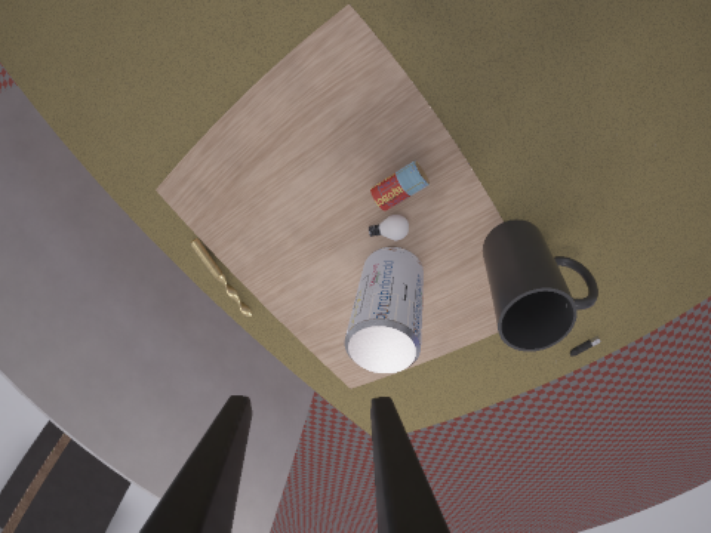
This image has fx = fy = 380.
Prompt: what is distance of the mug at (525, 274) to the camera
Response: 286 mm

Prompt: What distance is the battery at (399, 185) from the camera at?
Response: 335 mm

Prompt: Judging from the image, how far is the can at (387, 313) from the surface at (307, 147)?
Response: 175 mm

Prompt: Does the camera see the bulb at (391, 228) from a shorter distance than the can at (387, 313)? (Y/N)
Response: N

Prompt: I'm checking: the surface at (705, 159) further than 500 mm from the camera? (Y/N)
Response: N

Prompt: Which object, the surface at (162, 373) or the plug at (584, 347), has more distance to the camera?
Response: the surface at (162, 373)

